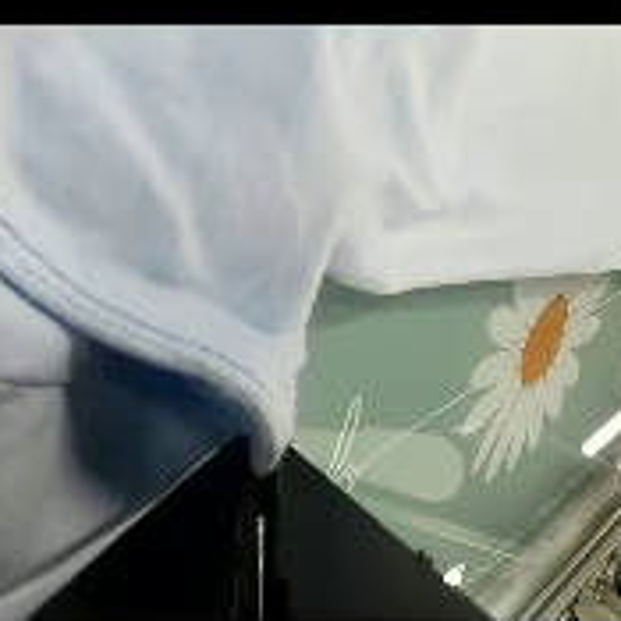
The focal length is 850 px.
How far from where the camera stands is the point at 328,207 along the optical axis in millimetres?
192

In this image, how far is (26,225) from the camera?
5.32 inches

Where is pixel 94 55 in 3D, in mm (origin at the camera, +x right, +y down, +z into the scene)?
(-35, -42, 139)

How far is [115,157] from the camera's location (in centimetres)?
14.6

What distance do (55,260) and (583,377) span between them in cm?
32.7

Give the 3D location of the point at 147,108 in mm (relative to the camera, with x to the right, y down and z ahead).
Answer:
(-29, -36, 151)

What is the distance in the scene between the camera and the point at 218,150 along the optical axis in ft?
0.543

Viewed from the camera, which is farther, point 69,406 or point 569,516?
point 569,516

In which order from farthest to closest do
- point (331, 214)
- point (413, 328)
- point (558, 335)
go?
point (558, 335), point (413, 328), point (331, 214)

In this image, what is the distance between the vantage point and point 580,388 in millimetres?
414

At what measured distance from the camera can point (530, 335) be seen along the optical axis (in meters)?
0.342

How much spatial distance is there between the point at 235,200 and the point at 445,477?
7.38 inches

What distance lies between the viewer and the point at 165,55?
0.151 metres

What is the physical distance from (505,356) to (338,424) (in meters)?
0.105

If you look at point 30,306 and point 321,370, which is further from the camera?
point 321,370

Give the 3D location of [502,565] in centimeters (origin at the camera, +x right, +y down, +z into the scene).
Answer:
(9.3, 12.5, 41.6)

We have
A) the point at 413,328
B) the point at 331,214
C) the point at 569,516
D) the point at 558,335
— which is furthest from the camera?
the point at 569,516

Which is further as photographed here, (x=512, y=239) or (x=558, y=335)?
(x=558, y=335)

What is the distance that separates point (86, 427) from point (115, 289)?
0.027 m

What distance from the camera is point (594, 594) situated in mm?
534

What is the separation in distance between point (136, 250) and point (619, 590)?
51.1 centimetres

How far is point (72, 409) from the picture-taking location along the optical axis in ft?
0.498

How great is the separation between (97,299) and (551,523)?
1.225ft
